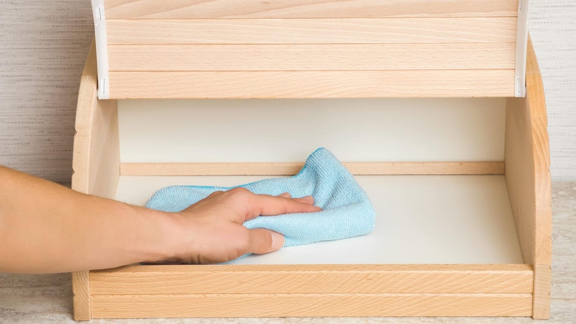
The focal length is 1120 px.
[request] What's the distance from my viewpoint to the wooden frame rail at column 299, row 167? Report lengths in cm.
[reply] Looks like 105.7 centimetres.
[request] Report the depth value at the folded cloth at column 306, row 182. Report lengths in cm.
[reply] Close to 99.6 centimetres.
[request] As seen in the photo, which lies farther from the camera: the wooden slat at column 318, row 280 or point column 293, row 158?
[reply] Point column 293, row 158, it's more distant.
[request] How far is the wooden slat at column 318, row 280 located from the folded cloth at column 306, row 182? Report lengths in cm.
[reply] ~17.6 centimetres
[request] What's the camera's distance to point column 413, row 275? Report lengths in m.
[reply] Approximately 0.830 metres.
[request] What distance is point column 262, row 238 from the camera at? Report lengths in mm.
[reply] Depth: 877 millimetres.
